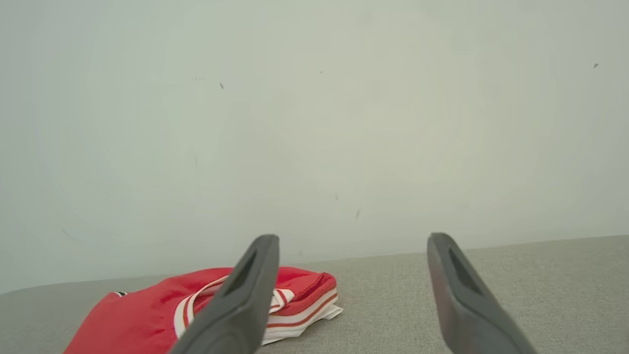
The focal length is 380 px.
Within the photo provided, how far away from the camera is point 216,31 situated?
581 mm

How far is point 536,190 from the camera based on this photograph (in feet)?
1.786

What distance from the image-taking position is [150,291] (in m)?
0.330

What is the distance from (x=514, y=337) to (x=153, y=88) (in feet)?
2.139

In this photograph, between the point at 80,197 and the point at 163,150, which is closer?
the point at 163,150

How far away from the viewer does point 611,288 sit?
0.316 meters

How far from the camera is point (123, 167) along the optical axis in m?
0.682

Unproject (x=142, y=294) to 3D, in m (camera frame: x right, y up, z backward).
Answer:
(-0.142, -0.099, -0.325)

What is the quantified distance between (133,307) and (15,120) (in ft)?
1.877

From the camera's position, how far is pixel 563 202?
54.1 cm

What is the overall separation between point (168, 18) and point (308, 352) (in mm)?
514

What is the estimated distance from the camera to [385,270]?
0.428 meters

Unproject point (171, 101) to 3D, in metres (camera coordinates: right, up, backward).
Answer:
(-0.220, 0.117, -0.627)

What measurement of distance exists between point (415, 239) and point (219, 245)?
348mm

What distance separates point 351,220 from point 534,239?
0.997 ft

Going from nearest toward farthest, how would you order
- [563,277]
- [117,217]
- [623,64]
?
[563,277] < [623,64] < [117,217]

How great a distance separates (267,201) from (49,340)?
335 mm

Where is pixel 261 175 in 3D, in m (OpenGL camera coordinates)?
(-0.085, 0.002, -0.633)

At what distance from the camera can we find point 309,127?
1.943 ft

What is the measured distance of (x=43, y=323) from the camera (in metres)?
0.461

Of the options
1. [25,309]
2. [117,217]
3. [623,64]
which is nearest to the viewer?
[623,64]

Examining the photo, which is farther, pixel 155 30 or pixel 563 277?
pixel 155 30

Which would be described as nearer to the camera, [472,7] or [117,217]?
[472,7]
